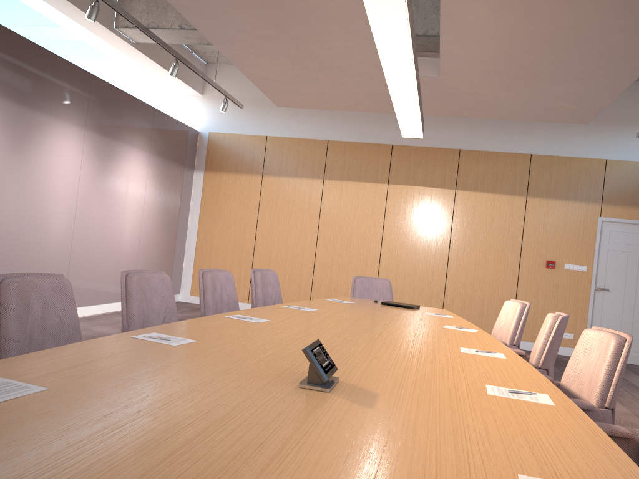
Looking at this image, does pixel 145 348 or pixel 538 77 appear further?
pixel 538 77

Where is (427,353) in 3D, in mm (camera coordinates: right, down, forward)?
(546, 574, 2790)

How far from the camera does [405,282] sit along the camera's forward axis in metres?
8.97

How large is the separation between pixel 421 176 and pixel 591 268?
294 cm

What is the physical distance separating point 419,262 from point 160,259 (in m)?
4.19

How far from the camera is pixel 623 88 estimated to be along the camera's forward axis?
17.7 feet

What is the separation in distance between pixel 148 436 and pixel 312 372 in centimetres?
70

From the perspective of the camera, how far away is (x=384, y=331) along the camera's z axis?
3.41 meters

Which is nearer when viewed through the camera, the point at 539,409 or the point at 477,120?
the point at 539,409

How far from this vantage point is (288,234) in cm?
942

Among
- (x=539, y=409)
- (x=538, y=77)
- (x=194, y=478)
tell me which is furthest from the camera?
(x=538, y=77)

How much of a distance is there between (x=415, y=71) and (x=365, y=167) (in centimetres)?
560

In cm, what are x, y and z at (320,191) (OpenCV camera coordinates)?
(2, -82, 933)

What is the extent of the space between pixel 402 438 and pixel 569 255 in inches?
312

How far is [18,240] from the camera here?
19.4ft

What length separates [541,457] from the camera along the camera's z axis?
1410 millimetres

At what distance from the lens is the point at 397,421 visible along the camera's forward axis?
1582 mm

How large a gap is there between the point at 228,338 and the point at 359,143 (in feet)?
23.1

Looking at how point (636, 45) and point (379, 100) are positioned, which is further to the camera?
point (379, 100)

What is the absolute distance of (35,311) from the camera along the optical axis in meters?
2.48

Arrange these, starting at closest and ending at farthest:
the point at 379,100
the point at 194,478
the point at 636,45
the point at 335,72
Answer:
the point at 194,478 → the point at 636,45 → the point at 335,72 → the point at 379,100

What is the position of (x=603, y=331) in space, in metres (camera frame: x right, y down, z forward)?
(1.53, 0.50, 2.98)

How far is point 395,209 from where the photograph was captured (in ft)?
29.7
